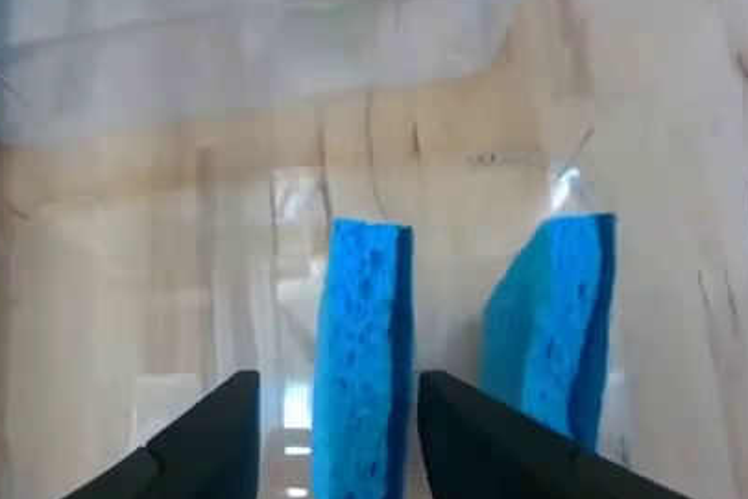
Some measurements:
the 3d offset from hand to the blue sponge at (364, 326) in hand frame
Reply in plain English.
I'd say 4 millimetres to the right, 14 millimetres up and 3 millimetres forward.
